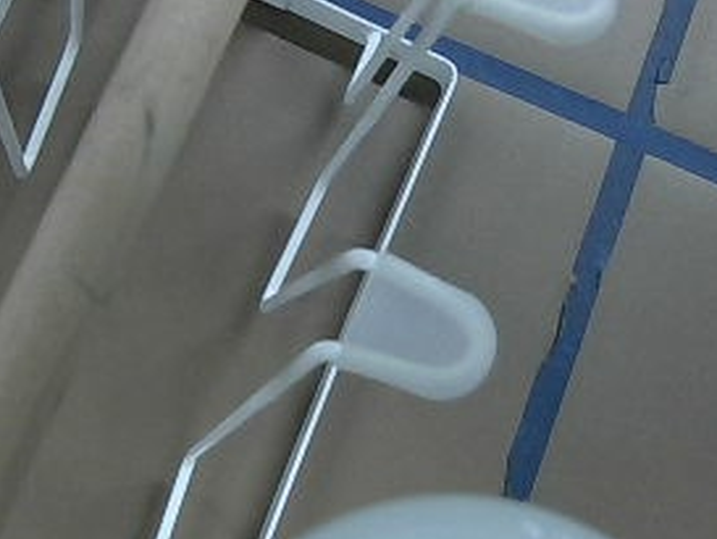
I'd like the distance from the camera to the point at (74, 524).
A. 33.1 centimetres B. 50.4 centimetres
A
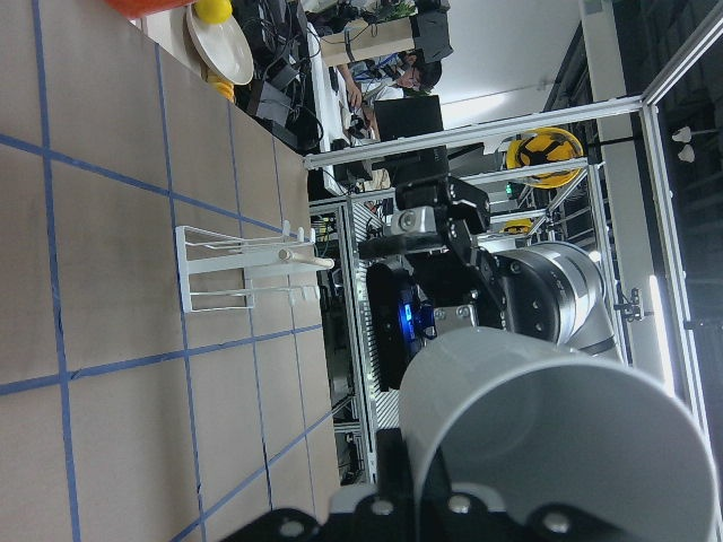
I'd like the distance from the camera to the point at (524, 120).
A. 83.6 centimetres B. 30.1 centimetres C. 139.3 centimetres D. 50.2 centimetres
C
